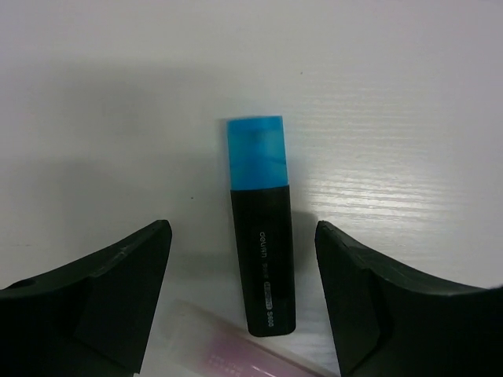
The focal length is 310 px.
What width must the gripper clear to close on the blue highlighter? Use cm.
2.6 cm
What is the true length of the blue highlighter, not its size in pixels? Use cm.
10.2 cm
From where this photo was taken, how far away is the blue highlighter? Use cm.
13.9 cm
